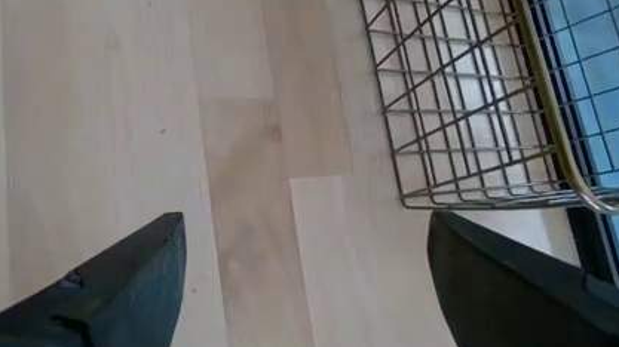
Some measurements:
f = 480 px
Tell me the distance from the camera to the point at column 398, row 346. A rough figure will do. Answer: 28cm
the depth at the point at column 187, row 119? A rough figure will do. Answer: 25cm
Quick one: the point at column 609, row 79 or the point at column 361, row 129, which is farther out from the camera? Answer: the point at column 609, row 79
Compared with the point at column 613, row 258, is the point at column 294, row 8 closer to the camera? True or false? Answer: true
From where this photo was taken, how far away is the point at column 276, row 240? A rough figure will do. Answer: 26cm
